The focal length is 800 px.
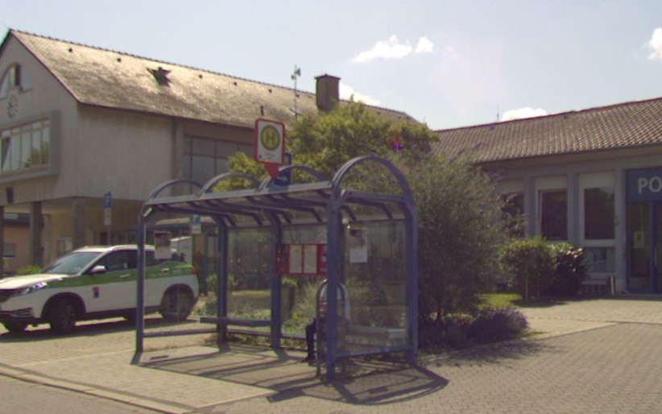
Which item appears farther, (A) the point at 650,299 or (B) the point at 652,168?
(B) the point at 652,168

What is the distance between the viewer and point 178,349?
12704mm

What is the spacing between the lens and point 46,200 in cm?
3621

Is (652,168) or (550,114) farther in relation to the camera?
(550,114)

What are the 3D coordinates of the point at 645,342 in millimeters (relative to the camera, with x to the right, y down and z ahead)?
(4739, 1984, 11646)

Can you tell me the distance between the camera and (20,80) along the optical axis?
3974 centimetres

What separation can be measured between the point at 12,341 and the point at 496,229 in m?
8.70

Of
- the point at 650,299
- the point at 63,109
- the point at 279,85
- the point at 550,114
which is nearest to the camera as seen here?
the point at 650,299

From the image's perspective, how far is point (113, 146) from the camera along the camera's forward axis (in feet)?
111

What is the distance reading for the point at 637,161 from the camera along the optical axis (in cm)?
2188

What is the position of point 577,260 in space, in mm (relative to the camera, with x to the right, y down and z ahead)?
(6608, 1386, 20952)

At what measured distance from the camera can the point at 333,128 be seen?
70.2 feet

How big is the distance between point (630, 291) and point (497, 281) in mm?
10240

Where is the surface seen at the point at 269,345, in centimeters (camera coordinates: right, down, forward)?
(-94, 212, 1271)

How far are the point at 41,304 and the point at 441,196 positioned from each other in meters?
7.90

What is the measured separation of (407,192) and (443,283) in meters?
1.86

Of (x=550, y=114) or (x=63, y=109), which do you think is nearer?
(x=550, y=114)

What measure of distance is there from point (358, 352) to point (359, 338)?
5.40ft

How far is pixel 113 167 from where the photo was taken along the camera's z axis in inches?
1333

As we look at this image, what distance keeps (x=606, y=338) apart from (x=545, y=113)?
1861 centimetres

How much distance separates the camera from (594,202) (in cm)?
2737

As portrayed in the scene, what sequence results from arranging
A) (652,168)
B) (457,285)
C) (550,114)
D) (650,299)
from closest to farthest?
(457,285)
(650,299)
(652,168)
(550,114)

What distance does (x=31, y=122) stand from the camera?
35.3m
